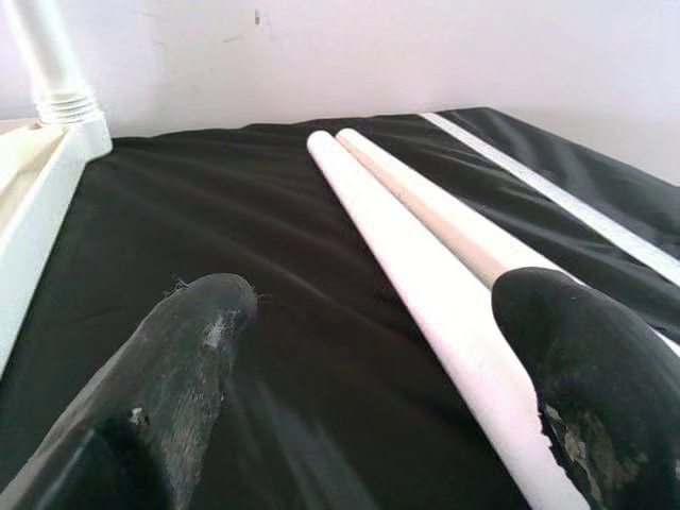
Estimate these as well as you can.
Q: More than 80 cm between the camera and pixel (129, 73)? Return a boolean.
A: false
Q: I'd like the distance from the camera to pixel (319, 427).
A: 16.7 cm
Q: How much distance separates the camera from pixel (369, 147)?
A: 37.7 cm
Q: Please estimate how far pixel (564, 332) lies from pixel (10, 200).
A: 37.5 cm
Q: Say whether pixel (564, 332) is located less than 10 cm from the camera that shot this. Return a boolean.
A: true
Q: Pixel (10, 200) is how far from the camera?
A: 31.5 cm
